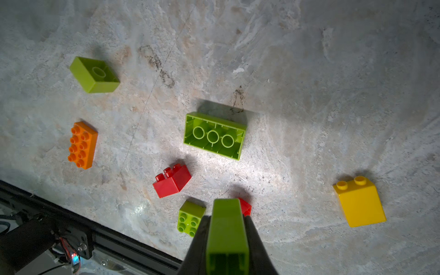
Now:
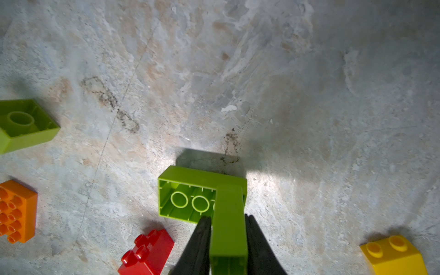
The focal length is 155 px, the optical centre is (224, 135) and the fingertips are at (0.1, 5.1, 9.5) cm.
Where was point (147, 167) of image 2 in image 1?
[177, 114]
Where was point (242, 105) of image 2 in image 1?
[248, 68]
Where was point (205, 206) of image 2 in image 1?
[216, 139]
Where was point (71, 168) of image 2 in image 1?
[123, 114]
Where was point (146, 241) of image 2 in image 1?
[171, 170]
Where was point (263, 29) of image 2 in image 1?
[265, 12]
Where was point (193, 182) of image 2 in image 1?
[209, 119]
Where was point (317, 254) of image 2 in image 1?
[299, 191]
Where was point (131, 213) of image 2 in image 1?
[162, 150]
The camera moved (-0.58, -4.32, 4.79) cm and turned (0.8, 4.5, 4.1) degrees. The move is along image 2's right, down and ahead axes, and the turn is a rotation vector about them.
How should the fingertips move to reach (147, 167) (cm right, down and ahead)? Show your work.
In image 1: (177, 114)
Lens distortion: small
Without the rotation = (177, 114) rotated by (-0.8, -4.5, -4.1) degrees = (162, 120)
Disparity in y = 120 - 167 = -47 px
Pixels from centre = 120 - 135 = -15 px
Depth = (focal length * move down - pixels from centre * move ahead) / disparity = (155 * (-4.32) - (-15) * 4.79) / (-47) = (-669.6 - (-71.85)) / (-47) = -597.75 / (-47) = 12.7 cm
Right of the camera ≈ -6.3 cm
Down from the camera ≈ 2.4 cm
From the fingertips = (right, down, depth) - fingertips = (-6.3, 2.4, 12.7) - (0.1, 5.1, 9.5) = (-6.4, -2.7, 3.2) cm
Between the fingers? no
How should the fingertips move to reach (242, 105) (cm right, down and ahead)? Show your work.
In image 1: (248, 68)
Lens distortion: small, but non-square pixels can throw off triangulation
Depth by eye ≈ 11.4 cm
Right of the camera = (x - centre x) * depth / focal length = (242 - 224) * 11.4 / 155 = 1.3 cm
Down from the camera = (y - centre y) * depth / focal length = (105 - 135) * 11.4 / 155 = -2.2 cm
From the fingertips = (right, down, depth) - fingertips = (1.3, -2.2, 11.4) - (0.1, 5.1, 9.5) = (1.2, -7.3, 1.9) cm
Between the fingers? no
